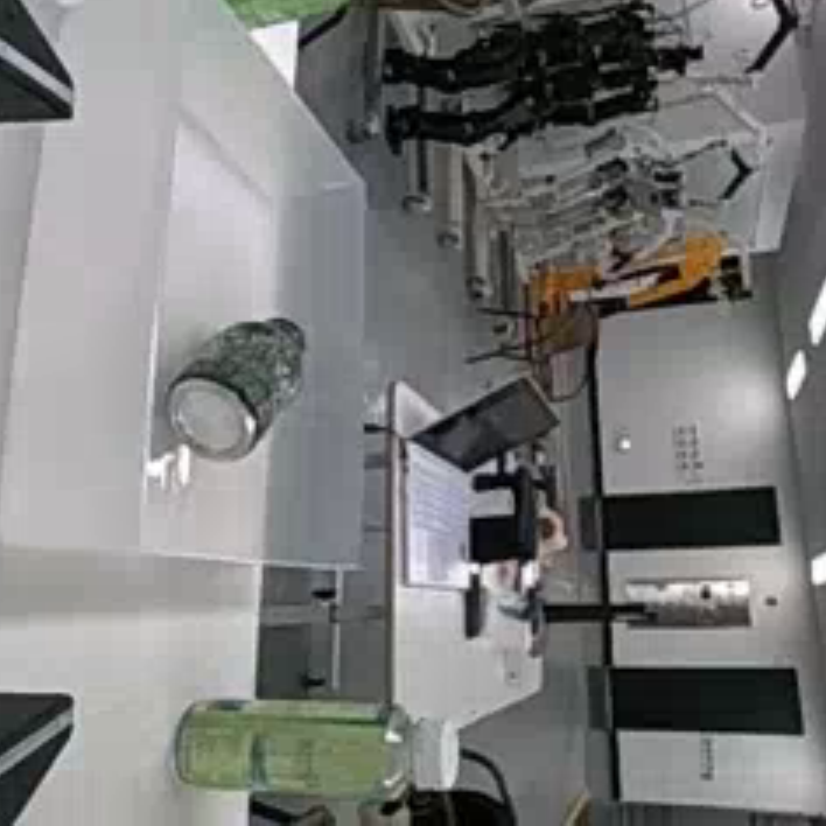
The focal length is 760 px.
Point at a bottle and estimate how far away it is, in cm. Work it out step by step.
Position in the image: (316, 747)
Edge pixels: (180, 737), (456, 759)
Size in the image = √((456 − 180)² + (759 − 737)²) = 277 px
True size ≈ 17.9 cm
Distance from the camera = focal length × true size ÷ size in the image = 760 × 17.9 ÷ 277 = 49.1 cm
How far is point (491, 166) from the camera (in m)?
4.896
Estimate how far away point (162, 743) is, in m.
0.476
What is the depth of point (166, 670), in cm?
48.7
